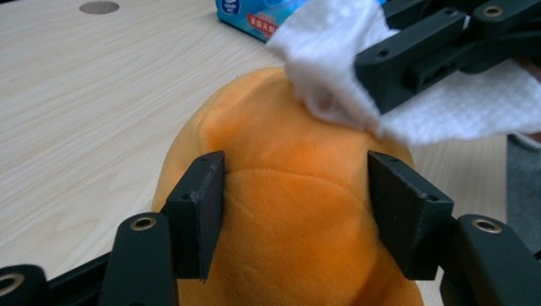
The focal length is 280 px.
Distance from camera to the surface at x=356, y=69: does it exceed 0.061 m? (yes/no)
yes
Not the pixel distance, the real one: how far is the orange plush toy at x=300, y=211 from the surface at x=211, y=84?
0.229 m
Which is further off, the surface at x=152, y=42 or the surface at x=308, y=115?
the surface at x=152, y=42
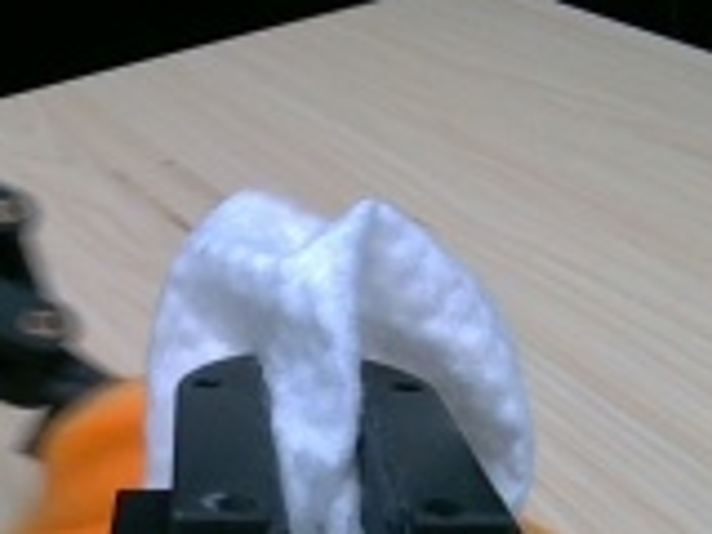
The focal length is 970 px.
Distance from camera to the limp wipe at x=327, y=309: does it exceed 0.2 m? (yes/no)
no
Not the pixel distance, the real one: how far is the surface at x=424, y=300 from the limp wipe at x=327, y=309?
0.017 m
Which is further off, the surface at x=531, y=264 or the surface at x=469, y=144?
the surface at x=469, y=144
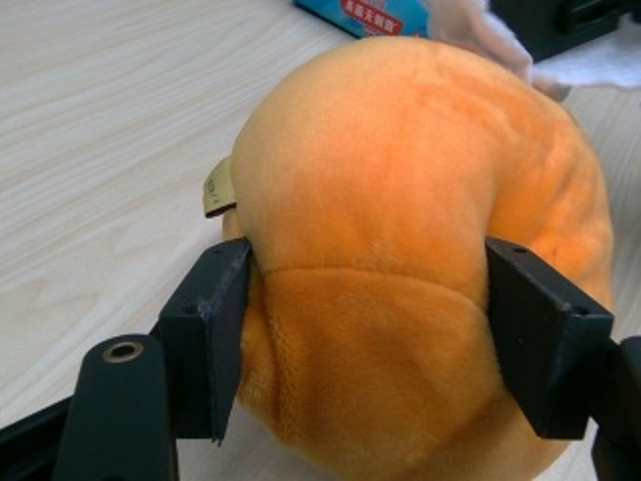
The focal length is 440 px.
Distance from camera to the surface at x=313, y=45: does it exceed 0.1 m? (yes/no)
yes
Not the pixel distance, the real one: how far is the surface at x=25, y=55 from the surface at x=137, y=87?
0.082 m
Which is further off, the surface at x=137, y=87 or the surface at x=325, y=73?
the surface at x=137, y=87
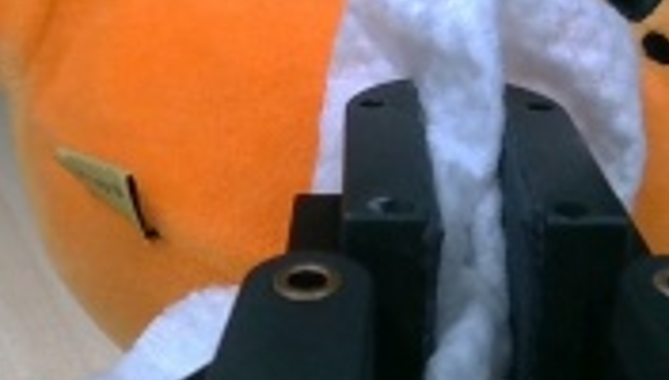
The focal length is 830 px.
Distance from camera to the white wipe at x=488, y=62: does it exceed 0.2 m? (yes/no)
no
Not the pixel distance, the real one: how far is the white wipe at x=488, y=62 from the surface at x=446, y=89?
0.006 m
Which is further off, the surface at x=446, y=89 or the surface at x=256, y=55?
the surface at x=256, y=55
